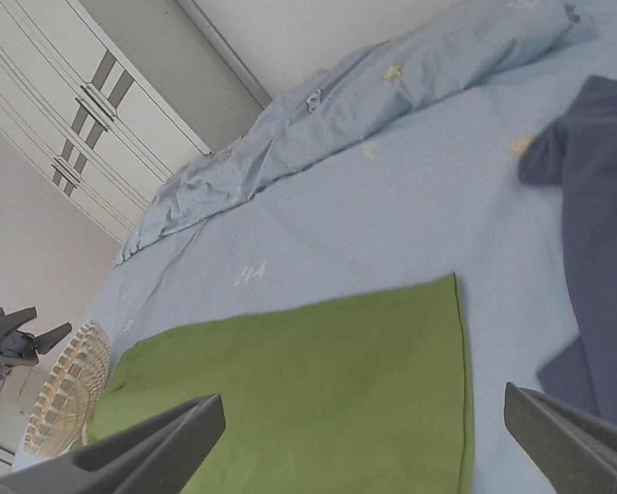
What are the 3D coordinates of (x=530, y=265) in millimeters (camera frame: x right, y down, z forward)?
(138, 12, 159)

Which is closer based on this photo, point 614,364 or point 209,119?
point 614,364

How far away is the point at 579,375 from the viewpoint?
0.338 ft

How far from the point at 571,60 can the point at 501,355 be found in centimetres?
36.8

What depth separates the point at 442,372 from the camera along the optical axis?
0.154 meters

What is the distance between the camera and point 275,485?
164 millimetres

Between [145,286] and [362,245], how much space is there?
0.605 m

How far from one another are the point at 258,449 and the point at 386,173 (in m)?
0.296

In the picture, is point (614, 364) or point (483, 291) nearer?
point (614, 364)

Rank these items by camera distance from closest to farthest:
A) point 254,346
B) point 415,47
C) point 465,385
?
point 465,385 < point 254,346 < point 415,47

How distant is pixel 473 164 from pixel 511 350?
0.595ft

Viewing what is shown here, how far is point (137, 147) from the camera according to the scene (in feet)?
4.666

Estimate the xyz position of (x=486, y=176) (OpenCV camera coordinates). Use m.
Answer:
(0.152, -0.062, 0.230)

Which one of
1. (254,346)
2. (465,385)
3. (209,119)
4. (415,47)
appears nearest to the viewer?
(465,385)

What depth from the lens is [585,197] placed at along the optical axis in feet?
0.449

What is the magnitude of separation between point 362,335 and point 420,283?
0.056 meters

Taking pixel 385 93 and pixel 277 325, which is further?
pixel 385 93

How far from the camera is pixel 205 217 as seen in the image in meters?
0.692

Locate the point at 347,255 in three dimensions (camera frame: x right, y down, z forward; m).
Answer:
(0.036, 0.008, 0.283)

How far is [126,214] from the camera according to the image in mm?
1953

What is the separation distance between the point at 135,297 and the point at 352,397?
672mm

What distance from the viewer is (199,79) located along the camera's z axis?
1323 mm

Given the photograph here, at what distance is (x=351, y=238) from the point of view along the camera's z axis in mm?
298
